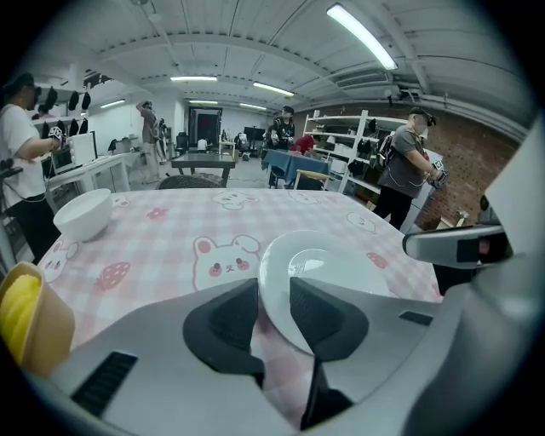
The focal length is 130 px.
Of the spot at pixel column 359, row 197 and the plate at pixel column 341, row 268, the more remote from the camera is the spot at pixel column 359, row 197.
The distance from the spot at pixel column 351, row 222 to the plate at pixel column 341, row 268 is 0.16 meters.
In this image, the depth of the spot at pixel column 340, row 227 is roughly 0.23 meters.
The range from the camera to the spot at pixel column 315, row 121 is 3.23 meters.
